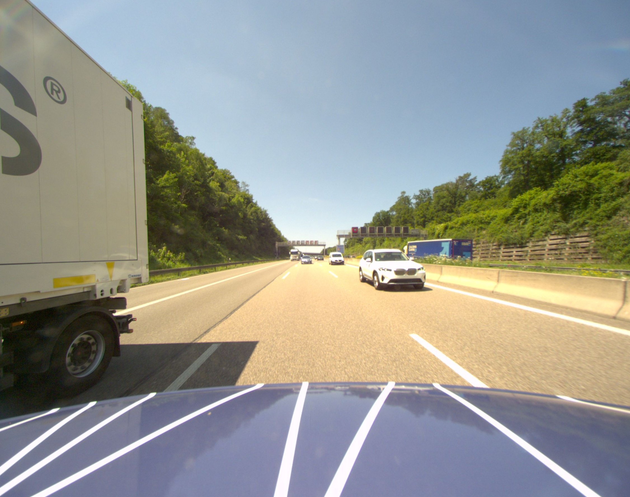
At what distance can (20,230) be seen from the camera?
222 cm

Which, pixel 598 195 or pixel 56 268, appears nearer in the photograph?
pixel 56 268

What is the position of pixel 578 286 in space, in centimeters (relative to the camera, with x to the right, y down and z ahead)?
(626, 91, 631)

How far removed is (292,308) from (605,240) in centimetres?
3497

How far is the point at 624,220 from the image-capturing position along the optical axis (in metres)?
25.6

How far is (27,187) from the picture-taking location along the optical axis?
230 centimetres

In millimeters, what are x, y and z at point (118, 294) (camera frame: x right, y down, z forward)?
(-2709, 639, 3368)

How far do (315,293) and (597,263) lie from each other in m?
32.4

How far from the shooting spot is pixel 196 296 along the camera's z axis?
33.7 ft

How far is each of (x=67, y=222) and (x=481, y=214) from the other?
53.5 meters

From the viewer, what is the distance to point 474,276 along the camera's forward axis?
10.1 metres

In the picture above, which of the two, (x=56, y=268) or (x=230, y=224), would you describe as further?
(x=230, y=224)

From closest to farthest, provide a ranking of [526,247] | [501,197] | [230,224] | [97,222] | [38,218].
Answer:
[38,218]
[97,222]
[526,247]
[230,224]
[501,197]

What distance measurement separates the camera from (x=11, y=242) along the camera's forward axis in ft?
7.03

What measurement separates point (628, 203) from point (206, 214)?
66724mm

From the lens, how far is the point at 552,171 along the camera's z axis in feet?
230

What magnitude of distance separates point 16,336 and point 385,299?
8433 millimetres

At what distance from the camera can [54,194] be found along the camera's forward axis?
2.54 metres

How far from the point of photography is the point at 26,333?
103 inches

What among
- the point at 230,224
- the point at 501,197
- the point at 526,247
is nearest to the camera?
the point at 526,247

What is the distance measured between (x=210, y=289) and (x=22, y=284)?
435 inches

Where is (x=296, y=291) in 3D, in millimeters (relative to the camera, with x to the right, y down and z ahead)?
(-860, 1904, 11102)

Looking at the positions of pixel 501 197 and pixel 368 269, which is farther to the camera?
pixel 501 197
